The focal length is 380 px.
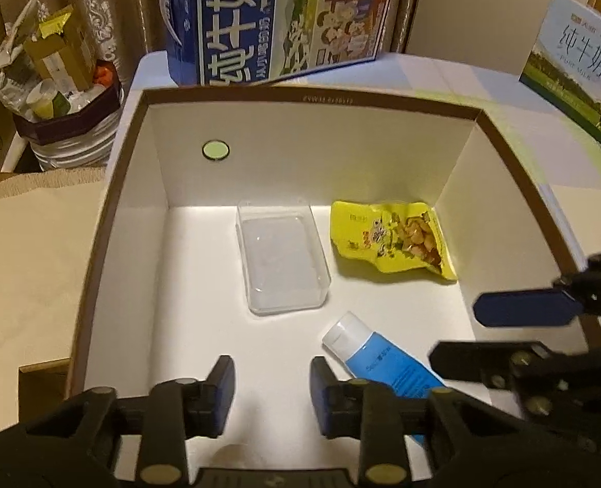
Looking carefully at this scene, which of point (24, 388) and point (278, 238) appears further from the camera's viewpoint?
point (24, 388)

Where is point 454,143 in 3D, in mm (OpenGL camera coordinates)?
(121, 79, -276)

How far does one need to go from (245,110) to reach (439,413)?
8.55 inches

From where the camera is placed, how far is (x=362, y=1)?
40.8cm

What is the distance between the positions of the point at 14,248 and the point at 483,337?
744 millimetres

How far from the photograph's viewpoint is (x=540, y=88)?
0.544 meters

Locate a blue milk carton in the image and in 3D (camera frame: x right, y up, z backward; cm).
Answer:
(279, 5), at (-1.9, 25.6, -35.5)

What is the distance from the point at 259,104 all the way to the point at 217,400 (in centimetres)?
19.3

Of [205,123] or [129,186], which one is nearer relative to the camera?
[129,186]

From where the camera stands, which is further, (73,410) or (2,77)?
(2,77)

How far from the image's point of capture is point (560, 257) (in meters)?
0.182

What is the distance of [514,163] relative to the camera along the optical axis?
22.4cm

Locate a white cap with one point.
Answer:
(348, 337)

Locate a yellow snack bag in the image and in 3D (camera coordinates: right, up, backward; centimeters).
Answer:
[391, 239], at (7.2, 0.4, -29.7)

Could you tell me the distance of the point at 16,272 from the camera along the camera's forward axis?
544mm

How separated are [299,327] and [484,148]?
18.8 cm

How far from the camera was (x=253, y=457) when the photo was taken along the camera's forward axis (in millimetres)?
204

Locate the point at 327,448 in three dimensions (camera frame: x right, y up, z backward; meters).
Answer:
(0.018, -0.125, -0.212)

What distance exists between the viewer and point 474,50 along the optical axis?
91.8cm

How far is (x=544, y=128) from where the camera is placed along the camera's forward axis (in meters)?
0.483

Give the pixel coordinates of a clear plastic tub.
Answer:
(283, 257)
